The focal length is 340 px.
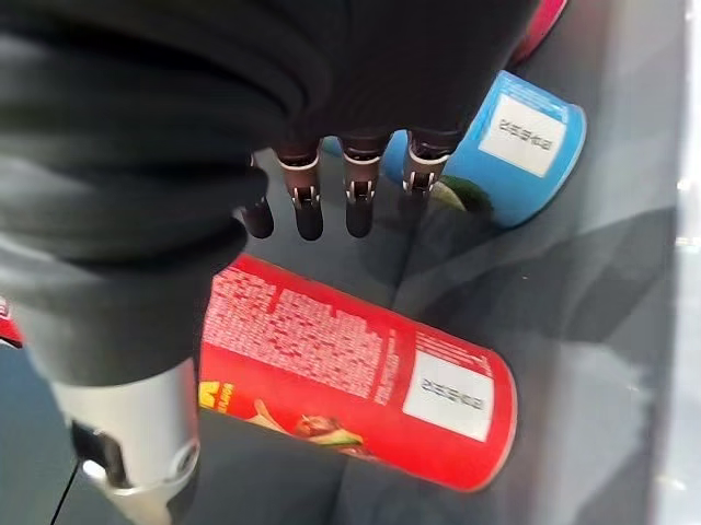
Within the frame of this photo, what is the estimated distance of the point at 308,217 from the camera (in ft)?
0.616

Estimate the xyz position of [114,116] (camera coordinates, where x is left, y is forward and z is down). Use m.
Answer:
(0.024, 0.039, -0.018)

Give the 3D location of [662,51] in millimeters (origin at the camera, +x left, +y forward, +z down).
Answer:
(-146, 150, -102)

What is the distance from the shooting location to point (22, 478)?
0.886 ft

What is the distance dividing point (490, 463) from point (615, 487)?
49 mm

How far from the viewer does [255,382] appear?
13.8 centimetres

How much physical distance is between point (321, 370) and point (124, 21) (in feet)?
0.413

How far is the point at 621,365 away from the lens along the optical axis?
12.9cm

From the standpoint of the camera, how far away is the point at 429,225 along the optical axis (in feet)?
1.068

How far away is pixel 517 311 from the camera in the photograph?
187 mm

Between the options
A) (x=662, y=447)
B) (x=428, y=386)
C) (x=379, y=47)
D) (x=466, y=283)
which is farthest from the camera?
(x=466, y=283)

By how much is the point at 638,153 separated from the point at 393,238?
0.700 ft

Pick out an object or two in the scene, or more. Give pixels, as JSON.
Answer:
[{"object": "red can", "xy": [351, 372]}, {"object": "blue can", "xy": [516, 141]}]

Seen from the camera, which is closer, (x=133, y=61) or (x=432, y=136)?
(x=133, y=61)

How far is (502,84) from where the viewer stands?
6.24 inches

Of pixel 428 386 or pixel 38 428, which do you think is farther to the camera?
pixel 38 428

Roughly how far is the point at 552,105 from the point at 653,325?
104 mm

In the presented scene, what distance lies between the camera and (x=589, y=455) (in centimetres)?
12.9
